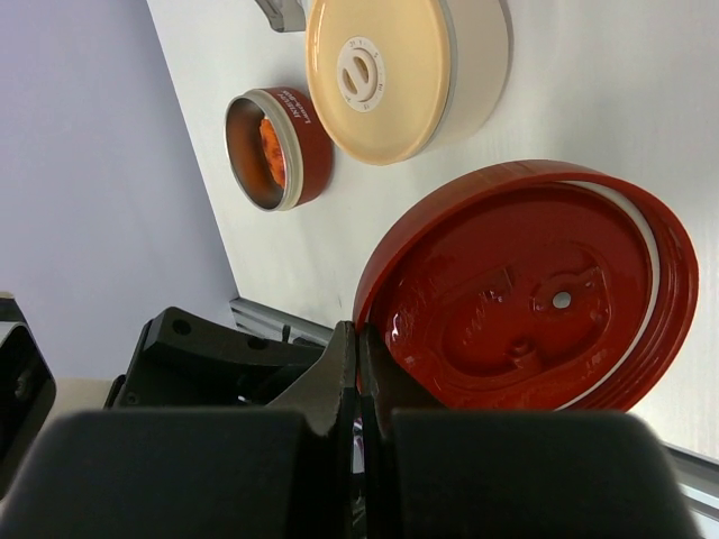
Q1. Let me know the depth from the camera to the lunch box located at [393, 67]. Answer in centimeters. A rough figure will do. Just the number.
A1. 24

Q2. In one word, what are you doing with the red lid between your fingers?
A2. Holding

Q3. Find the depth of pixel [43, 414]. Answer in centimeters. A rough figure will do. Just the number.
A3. 16

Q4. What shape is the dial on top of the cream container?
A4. The dial is round.

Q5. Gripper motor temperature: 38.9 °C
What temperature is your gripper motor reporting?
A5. 38.9 °C

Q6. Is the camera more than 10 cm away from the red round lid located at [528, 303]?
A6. yep

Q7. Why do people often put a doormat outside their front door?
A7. It lets people wipe dirt off their shoes before they come inside.

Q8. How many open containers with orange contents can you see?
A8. Just one

